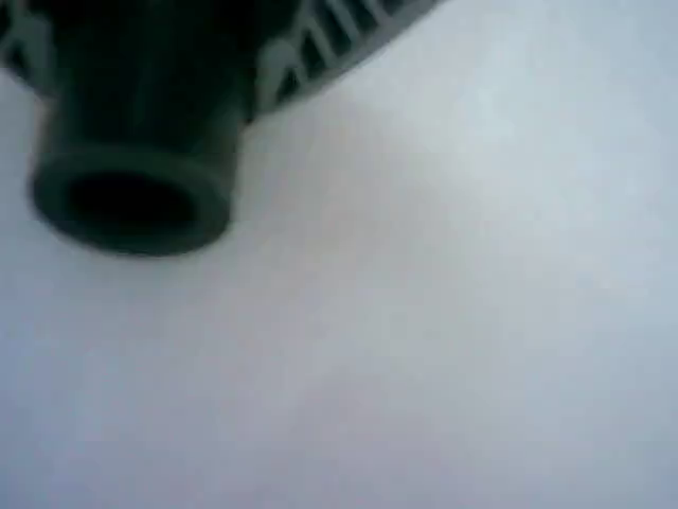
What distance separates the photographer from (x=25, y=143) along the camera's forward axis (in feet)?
0.425

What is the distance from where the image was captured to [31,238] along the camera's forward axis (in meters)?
0.142

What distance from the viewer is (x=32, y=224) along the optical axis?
0.140 m

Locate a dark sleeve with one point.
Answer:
[132, 191]
